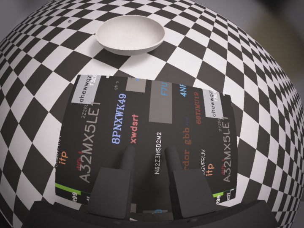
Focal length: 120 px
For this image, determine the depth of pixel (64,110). Approximately 5.6 in.
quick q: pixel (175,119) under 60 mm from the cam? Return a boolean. False
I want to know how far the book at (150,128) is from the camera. Approximately 5.5 in.
